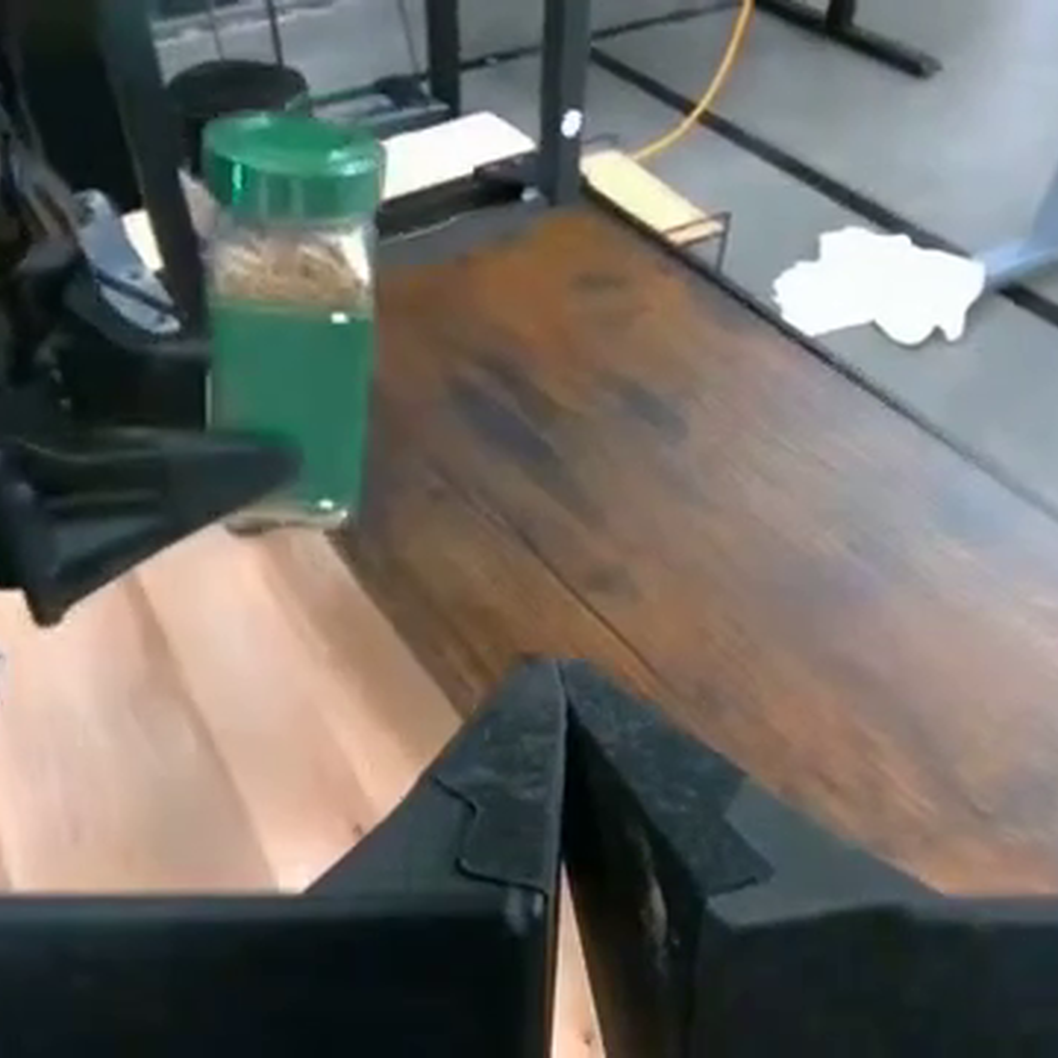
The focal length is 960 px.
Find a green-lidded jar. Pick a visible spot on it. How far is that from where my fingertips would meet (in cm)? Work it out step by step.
Where the fingertips would meet: pixel (561, 696), depth ≈ 10.9 cm
Green-lidded jar: pixel (289, 166), depth ≈ 22.0 cm
Forward = object depth − fingertip depth = 22.0 − 10.9 = 11.1 cm
Right of the fingertips ≈ -5.2 cm
Down from the fingertips ≈ -10.3 cm
Total distance = √(forward² + right² + down²) = √(11.1² + (-5.2)² + (-10.3)²) = 16.0 cm
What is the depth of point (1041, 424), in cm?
171.8
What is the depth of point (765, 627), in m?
0.290
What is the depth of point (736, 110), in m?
2.586
